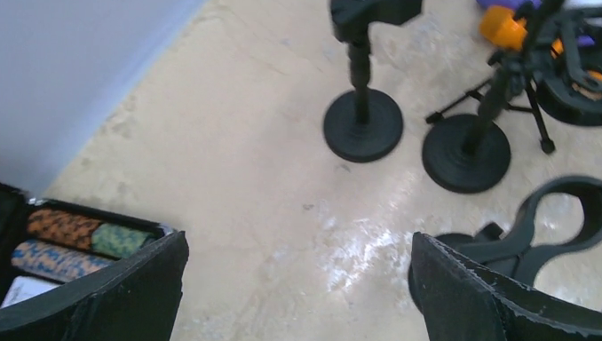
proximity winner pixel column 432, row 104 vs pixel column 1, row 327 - Pixel column 1, row 327.
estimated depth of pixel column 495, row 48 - 0.537 m.
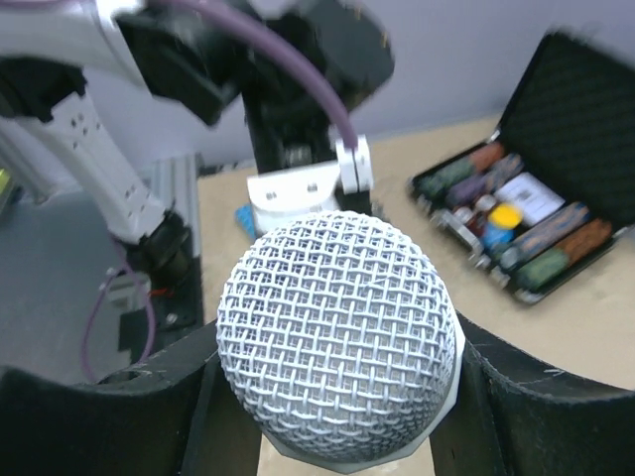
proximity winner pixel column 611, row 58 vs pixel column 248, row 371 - Pixel column 248, row 371.
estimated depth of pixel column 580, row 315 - 0.611 m.
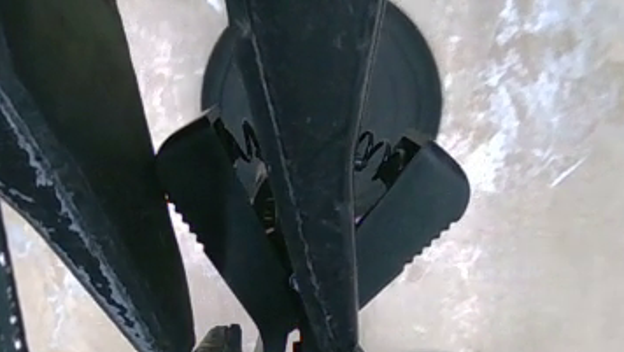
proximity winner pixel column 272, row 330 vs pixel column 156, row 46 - Pixel column 272, row 330.
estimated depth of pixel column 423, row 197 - 0.129 m.
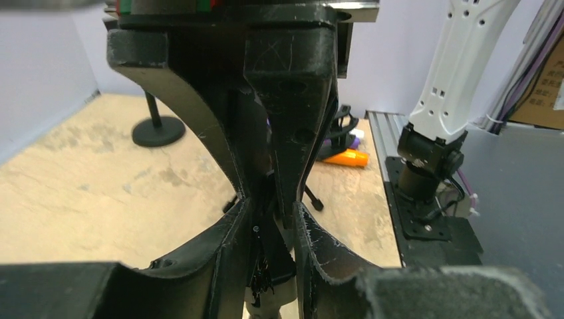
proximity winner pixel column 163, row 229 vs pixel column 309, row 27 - Pixel column 309, row 27.
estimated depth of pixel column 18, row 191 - 0.473 m.
